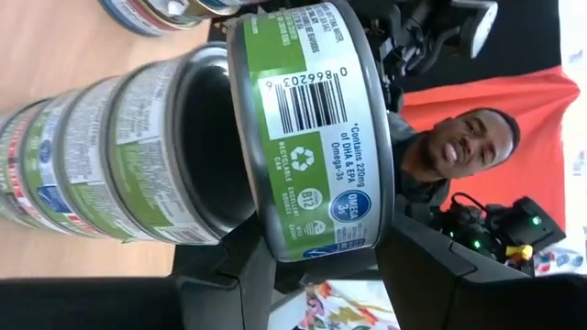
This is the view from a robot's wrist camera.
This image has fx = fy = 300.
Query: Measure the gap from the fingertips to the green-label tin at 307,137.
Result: About 0.045 m.
